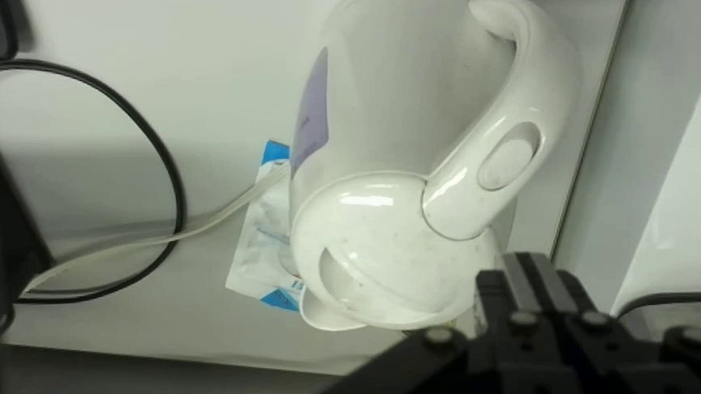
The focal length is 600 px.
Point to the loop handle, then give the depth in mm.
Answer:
[544, 60], 248 mm

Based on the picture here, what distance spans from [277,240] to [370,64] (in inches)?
11.46

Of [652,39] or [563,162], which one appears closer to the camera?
[652,39]

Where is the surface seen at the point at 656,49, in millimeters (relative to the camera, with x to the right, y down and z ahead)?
(199, -97, 375)

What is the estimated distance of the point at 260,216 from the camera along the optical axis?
58.3cm

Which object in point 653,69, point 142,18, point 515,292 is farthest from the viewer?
point 142,18

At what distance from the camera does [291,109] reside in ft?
1.687

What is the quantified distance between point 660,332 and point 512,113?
217mm

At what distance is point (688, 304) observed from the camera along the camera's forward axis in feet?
1.262

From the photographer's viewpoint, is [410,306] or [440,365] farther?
[410,306]

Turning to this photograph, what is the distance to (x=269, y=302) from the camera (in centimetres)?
64.8

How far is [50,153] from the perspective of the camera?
582mm

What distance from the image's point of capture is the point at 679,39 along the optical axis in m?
0.340

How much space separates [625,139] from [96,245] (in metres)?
0.519

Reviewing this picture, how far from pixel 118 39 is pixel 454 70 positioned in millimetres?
300

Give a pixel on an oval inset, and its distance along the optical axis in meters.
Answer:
[509, 163], 0.248 meters

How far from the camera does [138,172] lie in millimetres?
579

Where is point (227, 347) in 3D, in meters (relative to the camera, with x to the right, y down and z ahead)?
(-0.144, 0.178, 0.713)

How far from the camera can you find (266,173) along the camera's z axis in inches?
21.79
